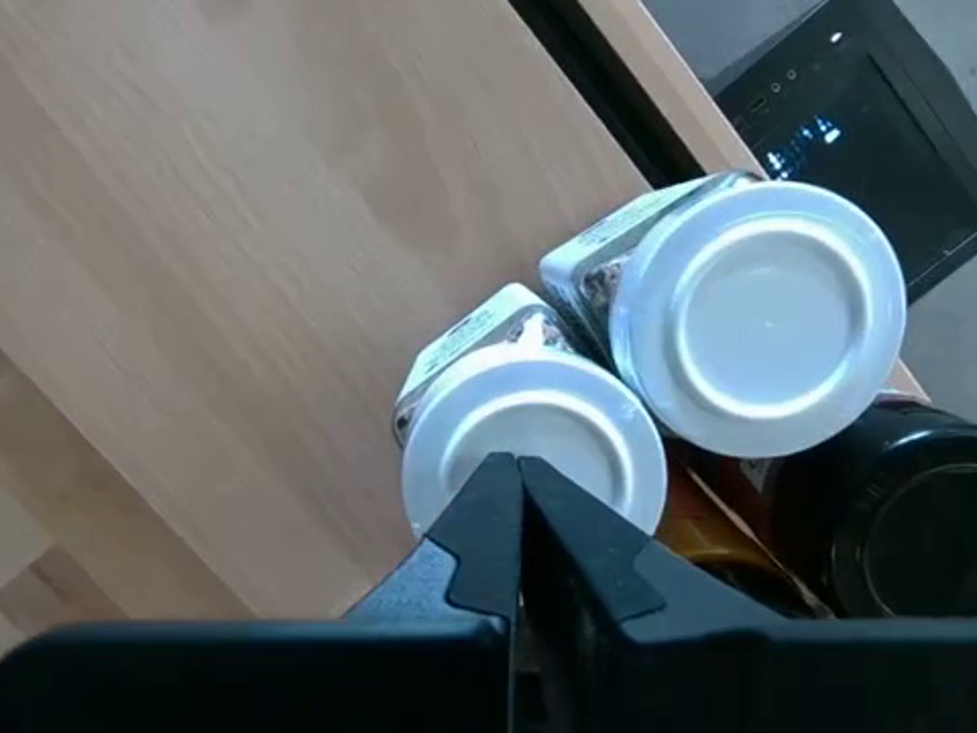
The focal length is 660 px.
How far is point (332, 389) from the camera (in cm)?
21.5
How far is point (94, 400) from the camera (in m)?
0.22
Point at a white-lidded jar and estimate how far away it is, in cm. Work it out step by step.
Pixel: (743, 322)
Edge pixels: (622, 378), (889, 244)
Span in the image = sqrt((889 - 622)^2 + (378 - 244)^2) = 299 px
Real span: about 4.6 cm
Depth = focal length * real span / span in the image = 660 * 4.6 / 299 = 10.2 cm
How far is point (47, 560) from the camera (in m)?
0.28
